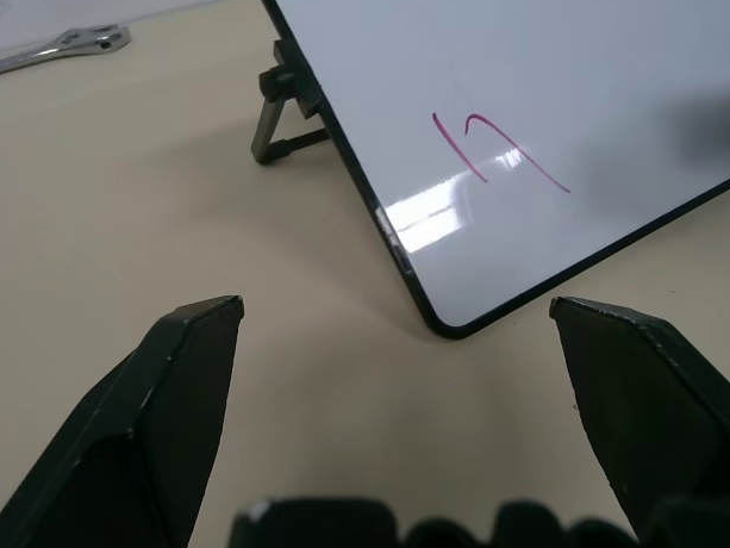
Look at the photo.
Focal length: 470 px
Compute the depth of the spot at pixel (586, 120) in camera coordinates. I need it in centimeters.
20.9
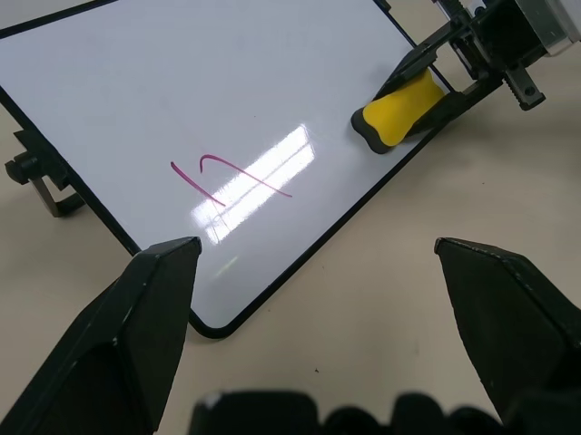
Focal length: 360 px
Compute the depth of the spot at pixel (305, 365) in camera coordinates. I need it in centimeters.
15.4
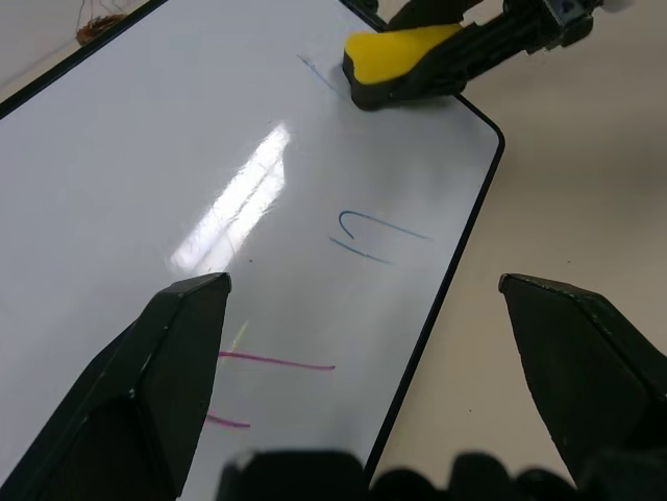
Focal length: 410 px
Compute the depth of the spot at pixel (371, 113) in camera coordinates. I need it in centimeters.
22.2
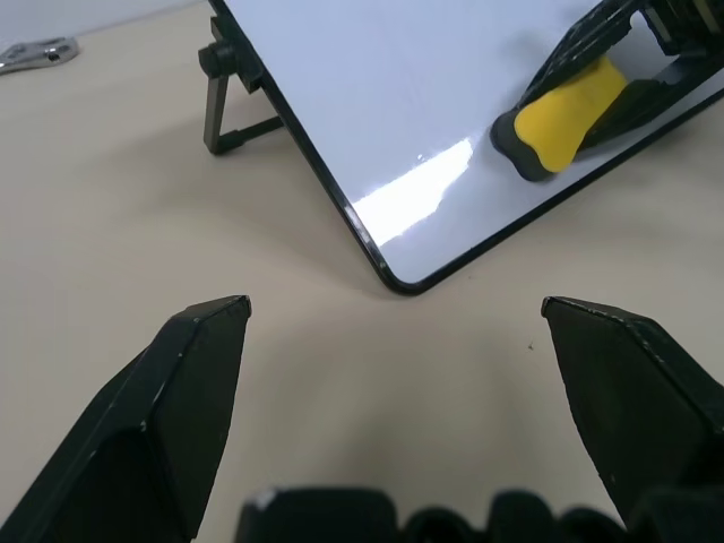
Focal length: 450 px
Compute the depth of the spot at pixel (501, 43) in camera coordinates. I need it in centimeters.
20.2
